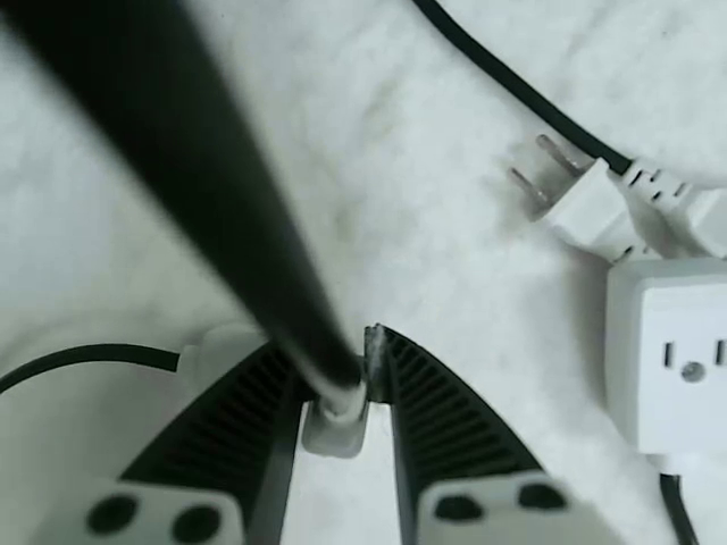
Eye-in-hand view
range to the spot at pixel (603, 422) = 5.9 inches
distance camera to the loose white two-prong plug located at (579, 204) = 5.4 inches
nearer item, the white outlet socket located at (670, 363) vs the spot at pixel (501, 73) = the white outlet socket located at (670, 363)
